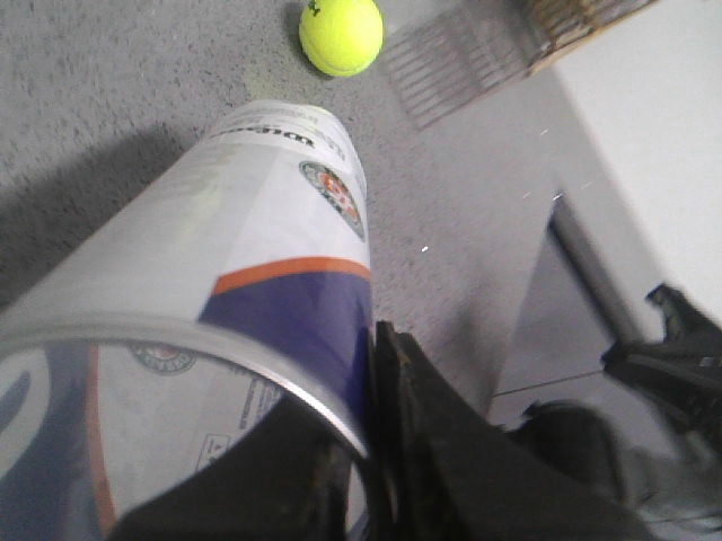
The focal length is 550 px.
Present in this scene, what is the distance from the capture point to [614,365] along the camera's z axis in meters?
0.336

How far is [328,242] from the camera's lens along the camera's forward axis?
0.398 feet

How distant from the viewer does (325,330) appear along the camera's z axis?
3.87 inches

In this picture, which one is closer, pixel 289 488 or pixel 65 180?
pixel 289 488

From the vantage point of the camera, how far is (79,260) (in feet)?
0.317

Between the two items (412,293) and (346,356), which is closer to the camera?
(346,356)

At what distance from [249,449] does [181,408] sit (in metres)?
0.080

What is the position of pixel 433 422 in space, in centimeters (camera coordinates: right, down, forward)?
(1.0, 2.6, 8.1)

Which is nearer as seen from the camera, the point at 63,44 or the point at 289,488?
the point at 289,488

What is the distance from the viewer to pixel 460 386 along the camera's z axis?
0.451 meters

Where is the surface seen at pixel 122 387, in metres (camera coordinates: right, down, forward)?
(-0.060, 0.035, 0.139)

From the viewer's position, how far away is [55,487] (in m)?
0.116

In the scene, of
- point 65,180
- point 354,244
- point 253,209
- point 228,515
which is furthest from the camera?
point 65,180

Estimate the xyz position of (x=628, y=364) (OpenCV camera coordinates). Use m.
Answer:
(0.160, 0.071, 0.334)

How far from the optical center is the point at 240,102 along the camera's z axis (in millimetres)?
355

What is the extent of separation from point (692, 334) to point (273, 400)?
0.318 meters

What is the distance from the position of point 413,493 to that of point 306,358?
0.086ft

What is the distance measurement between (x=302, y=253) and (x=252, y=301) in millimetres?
21

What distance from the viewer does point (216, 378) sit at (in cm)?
15.5

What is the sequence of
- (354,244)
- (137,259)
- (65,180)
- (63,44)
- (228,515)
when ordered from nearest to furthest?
(228,515), (137,259), (354,244), (65,180), (63,44)

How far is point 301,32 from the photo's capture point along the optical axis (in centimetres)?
41.8

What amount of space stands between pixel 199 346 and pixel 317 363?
0.77 inches

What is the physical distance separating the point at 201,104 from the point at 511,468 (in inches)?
11.86
